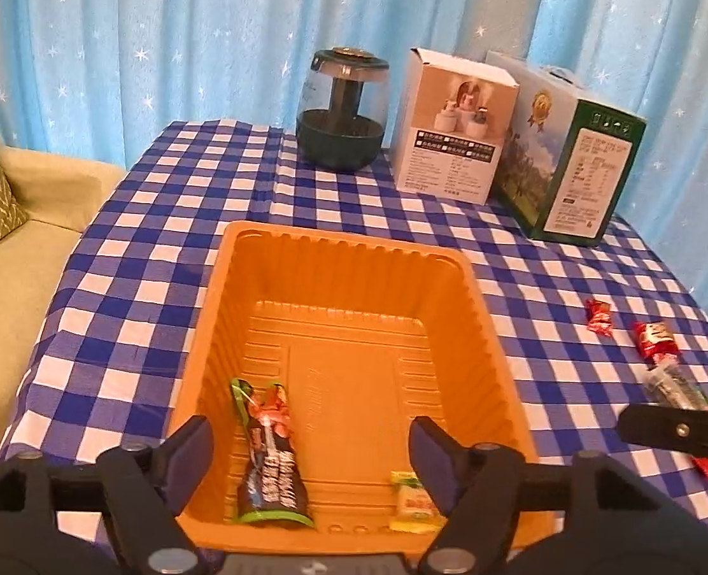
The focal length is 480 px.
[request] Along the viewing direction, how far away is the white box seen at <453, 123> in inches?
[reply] It's 23.1in away.
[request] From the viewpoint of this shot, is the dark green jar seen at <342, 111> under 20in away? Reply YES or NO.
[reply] NO
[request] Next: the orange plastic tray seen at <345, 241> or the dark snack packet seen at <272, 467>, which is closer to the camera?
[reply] That's the dark snack packet.
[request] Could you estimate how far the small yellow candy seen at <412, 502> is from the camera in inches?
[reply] That's 10.9in.
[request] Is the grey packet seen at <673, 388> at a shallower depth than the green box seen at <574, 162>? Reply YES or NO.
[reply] YES
